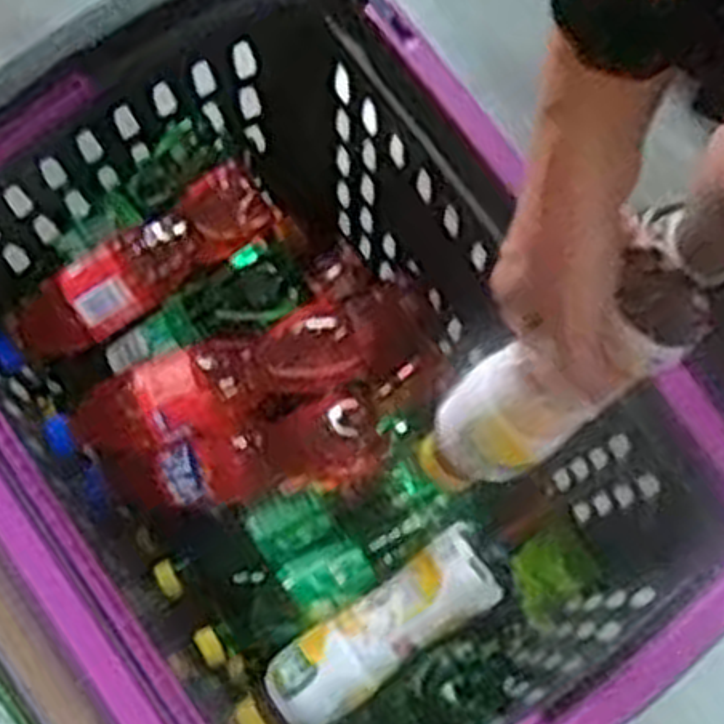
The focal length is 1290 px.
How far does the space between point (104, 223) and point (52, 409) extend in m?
0.163

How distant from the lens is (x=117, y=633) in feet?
2.821

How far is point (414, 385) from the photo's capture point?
46.56 inches

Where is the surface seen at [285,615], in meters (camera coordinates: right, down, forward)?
(-0.059, 0.198, 0.997)

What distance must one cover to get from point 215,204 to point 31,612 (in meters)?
0.344

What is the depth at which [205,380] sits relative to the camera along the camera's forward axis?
3.107 ft

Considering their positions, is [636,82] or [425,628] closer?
[636,82]

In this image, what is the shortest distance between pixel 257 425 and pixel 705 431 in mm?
330

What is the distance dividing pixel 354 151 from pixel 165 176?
0.530ft

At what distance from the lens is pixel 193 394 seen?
0.941 m

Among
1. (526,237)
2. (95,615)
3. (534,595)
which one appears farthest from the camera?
(534,595)

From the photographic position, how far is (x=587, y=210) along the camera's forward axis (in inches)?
23.07

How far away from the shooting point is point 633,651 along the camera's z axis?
2.722 feet

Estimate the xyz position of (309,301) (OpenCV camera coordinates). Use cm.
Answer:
(-4.1, -4.6, 99.7)

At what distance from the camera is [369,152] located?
1.060 metres

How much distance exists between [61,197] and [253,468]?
0.269m

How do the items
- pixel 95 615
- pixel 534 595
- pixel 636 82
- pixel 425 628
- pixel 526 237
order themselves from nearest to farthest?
pixel 636 82 → pixel 526 237 → pixel 95 615 → pixel 425 628 → pixel 534 595

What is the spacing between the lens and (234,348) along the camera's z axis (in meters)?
0.965

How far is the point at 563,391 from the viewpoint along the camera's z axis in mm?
689

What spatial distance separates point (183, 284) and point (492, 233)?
9.58 inches

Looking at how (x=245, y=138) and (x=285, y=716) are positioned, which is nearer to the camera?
(x=285, y=716)

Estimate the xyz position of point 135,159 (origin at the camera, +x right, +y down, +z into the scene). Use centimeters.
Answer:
(-18.5, -16.5, 104.5)

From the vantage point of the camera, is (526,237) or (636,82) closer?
(636,82)
